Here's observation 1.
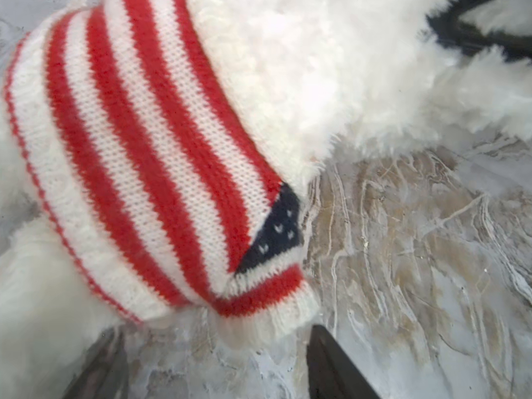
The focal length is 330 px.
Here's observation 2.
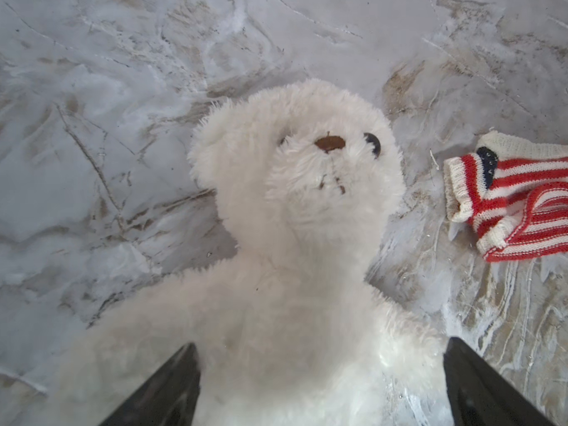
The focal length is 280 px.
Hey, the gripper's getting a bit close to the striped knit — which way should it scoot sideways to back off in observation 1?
right

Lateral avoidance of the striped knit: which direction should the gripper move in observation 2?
left

